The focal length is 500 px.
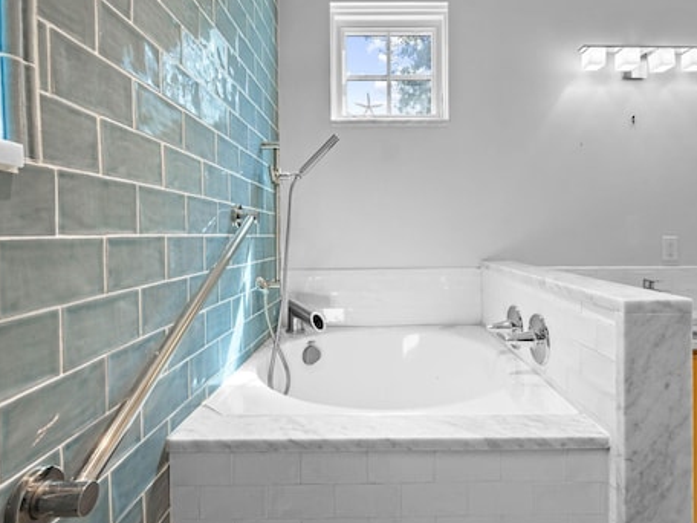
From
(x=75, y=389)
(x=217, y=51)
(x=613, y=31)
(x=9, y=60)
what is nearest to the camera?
(x=9, y=60)

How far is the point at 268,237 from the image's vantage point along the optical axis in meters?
2.26

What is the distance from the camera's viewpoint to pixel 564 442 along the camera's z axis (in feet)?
3.65

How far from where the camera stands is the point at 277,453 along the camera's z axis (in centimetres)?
115

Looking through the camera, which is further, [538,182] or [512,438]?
[538,182]

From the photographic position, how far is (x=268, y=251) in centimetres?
227

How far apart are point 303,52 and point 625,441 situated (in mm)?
2150

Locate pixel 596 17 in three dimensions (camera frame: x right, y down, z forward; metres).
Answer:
(1.26, -1.24, 2.38)

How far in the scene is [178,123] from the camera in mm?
1168

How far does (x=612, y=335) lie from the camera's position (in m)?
1.11

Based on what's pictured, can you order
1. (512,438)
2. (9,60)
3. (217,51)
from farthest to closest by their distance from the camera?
1. (217,51)
2. (512,438)
3. (9,60)

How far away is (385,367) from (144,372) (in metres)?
1.45

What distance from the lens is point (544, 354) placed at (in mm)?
1526

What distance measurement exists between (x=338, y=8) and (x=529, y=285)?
169cm

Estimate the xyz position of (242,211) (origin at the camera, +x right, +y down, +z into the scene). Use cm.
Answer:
(-36, -17, 173)

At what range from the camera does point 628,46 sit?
2.34 metres

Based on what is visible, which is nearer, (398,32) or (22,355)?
(22,355)

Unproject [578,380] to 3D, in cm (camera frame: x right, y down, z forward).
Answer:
(60, 31, 128)

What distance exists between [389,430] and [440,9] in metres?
2.12

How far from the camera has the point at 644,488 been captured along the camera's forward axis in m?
1.07

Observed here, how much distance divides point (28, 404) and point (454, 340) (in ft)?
5.82

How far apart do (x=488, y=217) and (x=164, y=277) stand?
1.77 meters

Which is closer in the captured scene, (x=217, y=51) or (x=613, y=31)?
(x=217, y=51)
